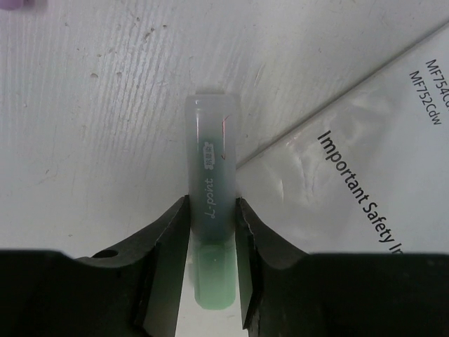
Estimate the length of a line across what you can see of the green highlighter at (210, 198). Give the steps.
Real span ≈ 11.3 cm
Edge pixels: (210, 95), (210, 309)
Span in the image = 309 − 95 = 214 px
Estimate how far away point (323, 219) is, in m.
0.151
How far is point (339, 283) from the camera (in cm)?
3.1
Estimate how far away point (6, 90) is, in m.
0.132
